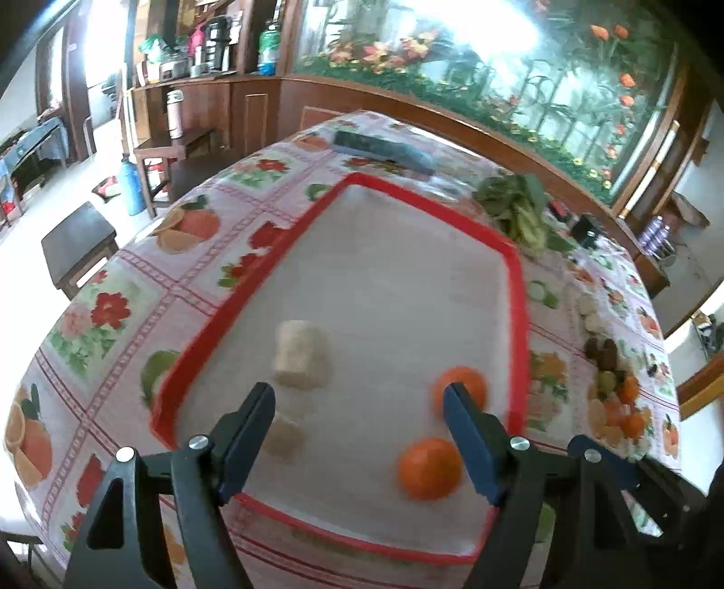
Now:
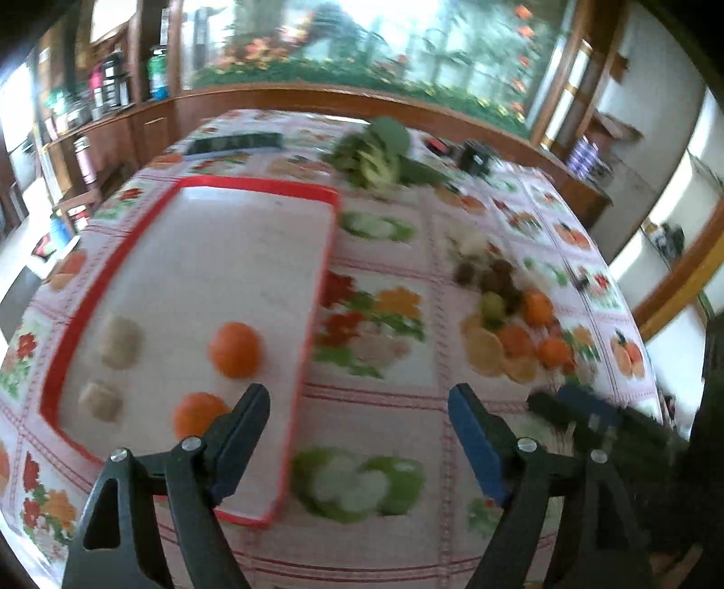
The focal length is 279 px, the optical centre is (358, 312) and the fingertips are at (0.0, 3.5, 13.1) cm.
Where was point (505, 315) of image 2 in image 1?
[611, 391]
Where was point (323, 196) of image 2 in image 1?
[499, 244]
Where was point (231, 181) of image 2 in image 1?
[405, 195]
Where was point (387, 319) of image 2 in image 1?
[547, 381]
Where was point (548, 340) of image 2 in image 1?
[631, 415]
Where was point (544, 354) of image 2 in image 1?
[627, 427]
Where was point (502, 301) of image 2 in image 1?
[614, 379]
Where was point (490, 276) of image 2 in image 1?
[605, 354]
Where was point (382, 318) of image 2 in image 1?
[545, 379]
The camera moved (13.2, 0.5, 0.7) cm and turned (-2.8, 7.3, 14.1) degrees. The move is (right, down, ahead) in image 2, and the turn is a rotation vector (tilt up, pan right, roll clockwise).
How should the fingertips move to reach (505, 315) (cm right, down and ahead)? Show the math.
Same point in image 1: (611, 391)
Lens distortion: too large to triangulate
Depth by eye ≈ 25.1 cm
Right of the camera ≈ 14.7 cm
Down from the camera ≈ 0.4 cm
Offset = (right, down, depth) - fingertips = (14.7, 0.4, 25.1) - (0.0, 3.5, 13.1) = (14.7, -3.1, 12.0) cm
Between the fingers? no
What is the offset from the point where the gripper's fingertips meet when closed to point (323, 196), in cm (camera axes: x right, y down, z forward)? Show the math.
Same point in image 1: (499, 244)
Lens distortion: too large to triangulate
Depth by eye ≈ 27.5 cm
Right of the camera ≈ -3.7 cm
Down from the camera ≈ -12.2 cm
Offset = (right, down, depth) - fingertips = (-3.7, -12.2, 27.5) - (0.0, 3.5, 13.1) = (-3.7, -15.7, 14.4) cm
Between the fingers? no
